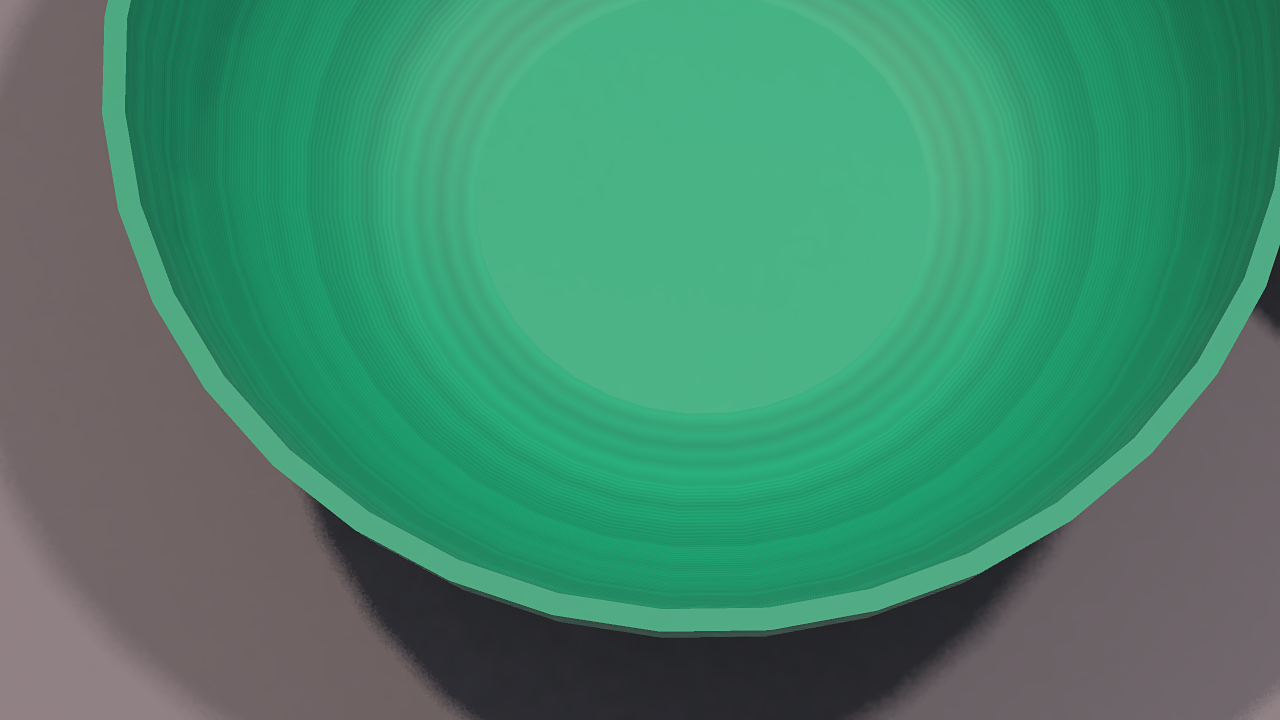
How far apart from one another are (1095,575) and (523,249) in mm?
92

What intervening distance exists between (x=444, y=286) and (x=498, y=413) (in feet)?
0.068

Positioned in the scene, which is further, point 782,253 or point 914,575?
point 782,253

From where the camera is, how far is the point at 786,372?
73.6cm

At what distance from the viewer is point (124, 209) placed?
691 mm

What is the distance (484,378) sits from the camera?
73.5 cm

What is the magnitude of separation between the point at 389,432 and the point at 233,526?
30 mm

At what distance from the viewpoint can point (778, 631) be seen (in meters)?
0.677

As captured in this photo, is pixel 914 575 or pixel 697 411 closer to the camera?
pixel 914 575

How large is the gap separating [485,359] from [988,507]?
0.077 meters

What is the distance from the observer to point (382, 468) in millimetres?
709

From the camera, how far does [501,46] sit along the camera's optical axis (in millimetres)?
753

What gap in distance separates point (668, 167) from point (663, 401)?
0.115ft

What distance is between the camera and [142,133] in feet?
2.304

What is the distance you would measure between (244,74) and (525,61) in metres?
0.045

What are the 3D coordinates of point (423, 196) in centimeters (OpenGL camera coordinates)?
(-3.0, 2.3, -74.5)

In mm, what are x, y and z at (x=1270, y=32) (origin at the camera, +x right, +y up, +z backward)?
(84, 43, -704)

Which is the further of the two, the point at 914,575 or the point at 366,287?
the point at 366,287

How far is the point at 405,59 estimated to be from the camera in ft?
2.456

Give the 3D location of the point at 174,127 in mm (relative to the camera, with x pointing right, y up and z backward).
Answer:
(-63, 31, -713)

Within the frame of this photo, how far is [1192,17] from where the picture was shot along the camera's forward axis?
72.4 centimetres
